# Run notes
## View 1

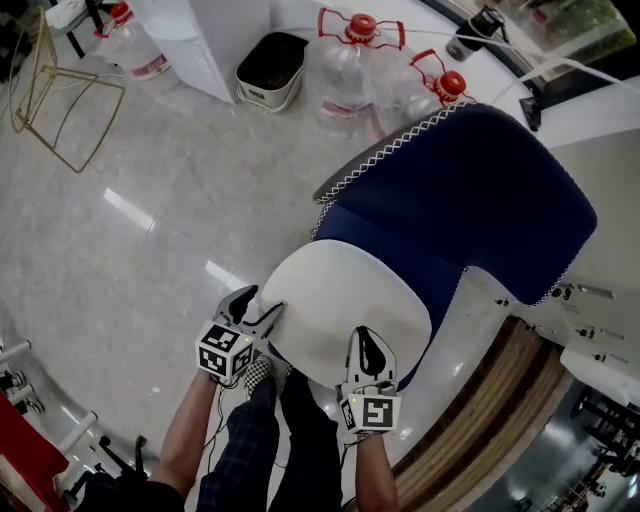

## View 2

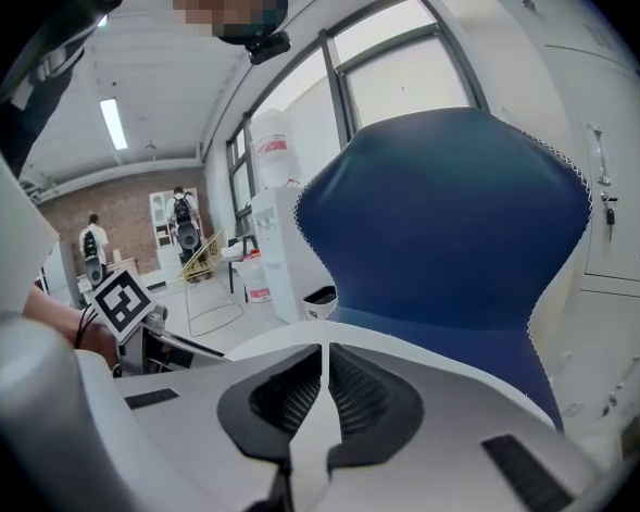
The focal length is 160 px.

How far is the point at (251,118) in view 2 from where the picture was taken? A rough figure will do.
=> About 7 feet from the camera.
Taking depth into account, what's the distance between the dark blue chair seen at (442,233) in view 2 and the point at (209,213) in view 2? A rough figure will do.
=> 15 feet
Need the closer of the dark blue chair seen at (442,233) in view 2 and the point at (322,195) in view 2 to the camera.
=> The dark blue chair seen at (442,233) in view 2 is closer to the camera.
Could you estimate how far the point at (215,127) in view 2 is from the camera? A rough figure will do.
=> About 8 feet.
